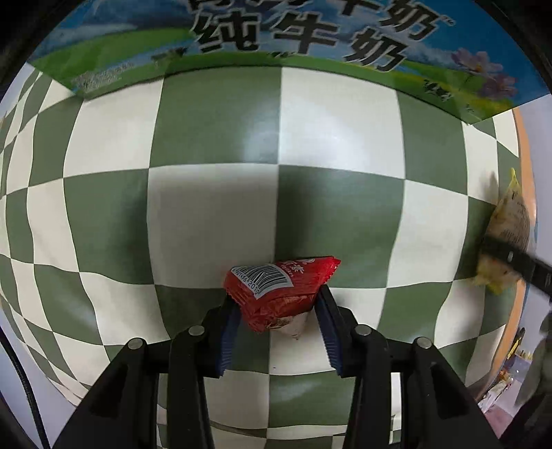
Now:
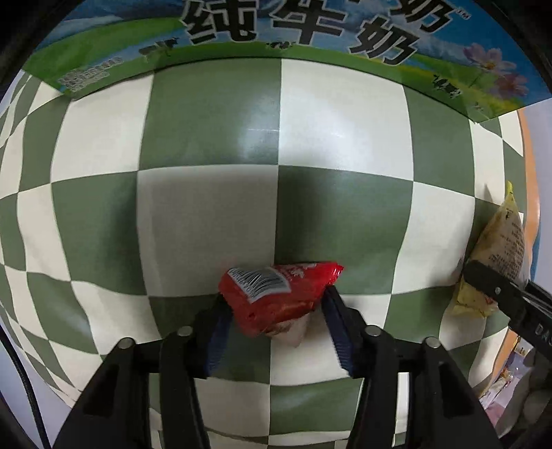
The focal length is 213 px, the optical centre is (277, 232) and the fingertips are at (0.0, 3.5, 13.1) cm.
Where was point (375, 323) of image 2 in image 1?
[366, 321]
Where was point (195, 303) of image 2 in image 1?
[200, 293]
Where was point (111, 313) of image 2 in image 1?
[117, 304]
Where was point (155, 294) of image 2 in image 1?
[162, 283]
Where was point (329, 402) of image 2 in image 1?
[328, 395]
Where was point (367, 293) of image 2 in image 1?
[363, 286]
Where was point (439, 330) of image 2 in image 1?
[435, 325]
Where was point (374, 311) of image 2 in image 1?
[369, 306]
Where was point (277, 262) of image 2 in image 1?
[277, 258]
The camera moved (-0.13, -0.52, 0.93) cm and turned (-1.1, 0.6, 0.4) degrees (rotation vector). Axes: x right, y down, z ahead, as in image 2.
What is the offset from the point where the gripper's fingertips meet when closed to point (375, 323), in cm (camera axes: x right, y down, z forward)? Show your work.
In image 1: (366, 321)
Lens distortion: too large to triangulate
Depth by eye ≈ 12.5 cm
Right of the camera ≈ 6.7 cm
Down from the camera ≈ 6.2 cm
From the fingertips = (right, down, depth) - fingertips = (6.7, 6.2, 12.5) - (0.0, 3.5, 13.1) = (6.7, 2.7, -0.6) cm
Between the fingers? no
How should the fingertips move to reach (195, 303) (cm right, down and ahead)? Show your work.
In image 1: (200, 293)
Lens distortion: small
Without the rotation = (200, 293) rotated by (1.1, -0.6, -0.4) degrees = (198, 289)
Disparity in y = 289 - 303 = -14 px
Pixels from centre = 289 - 232 = 57 px
Depth = (focal length * move down - pixels from centre * move ahead) / disparity = (213 * (-0.52) - 57 * 0.93) / (-14) = (-110.76 - 53.01) / (-14) = -163.77 / (-14) = 11.7 cm
Right of the camera ≈ -5.0 cm
Down from the camera ≈ 4.3 cm
From the fingertips = (right, down, depth) - fingertips = (-5.0, 4.3, 11.7) - (0.0, 3.5, 13.1) = (-5.0, 0.8, -1.4) cm
Between the fingers? no
